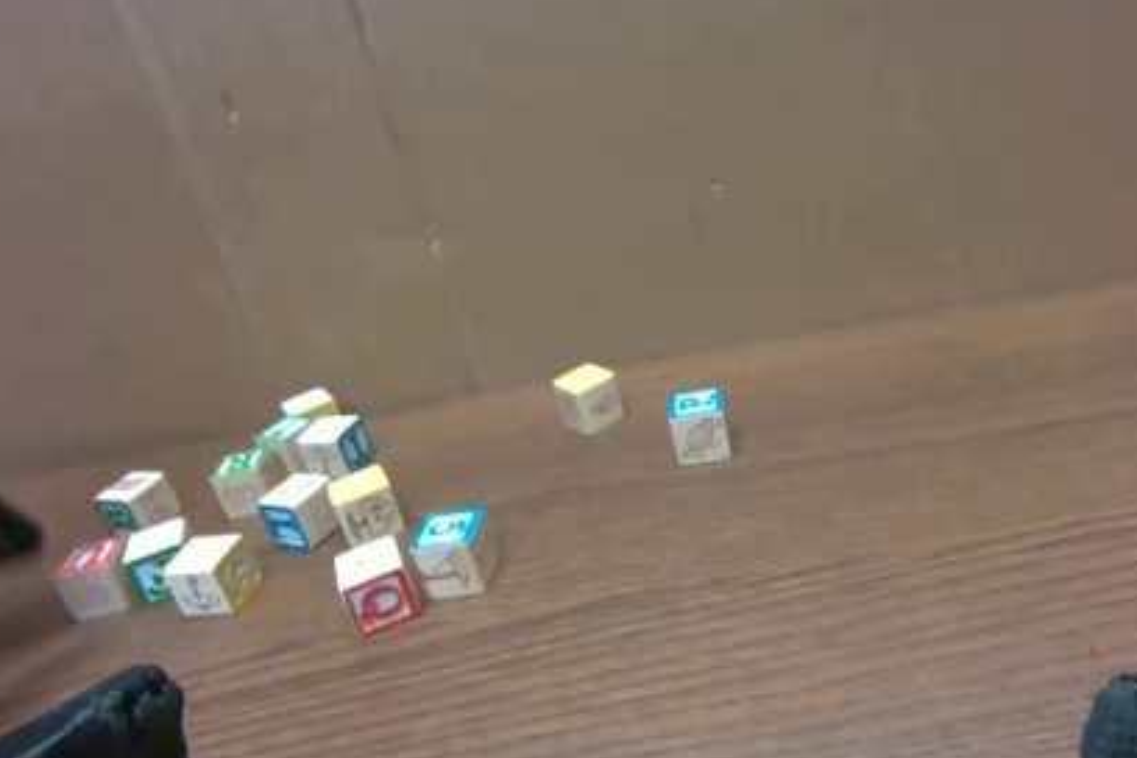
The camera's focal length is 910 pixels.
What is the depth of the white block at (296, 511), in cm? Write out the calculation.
True size ≈ 4.2 cm
Edges: (290, 475), (304, 549)
Size in the image = √((304 - 290)² + (549 - 475)²) = 75 px
Distance from the camera = focal length × true size / size in the image = 910 × 4.2 / 75 = 51.0 cm
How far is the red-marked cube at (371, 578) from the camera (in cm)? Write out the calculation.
True size ≈ 4.0 cm
Edges: (359, 546), (391, 626)
Size in the image = √((391 - 359)² + (626 - 546)²) = 86 px
Distance from the camera = focal length × true size / size in the image = 910 × 4.0 / 86 = 42.3 cm
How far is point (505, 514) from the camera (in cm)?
49.0
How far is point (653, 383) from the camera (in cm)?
59.5
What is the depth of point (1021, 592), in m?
0.353
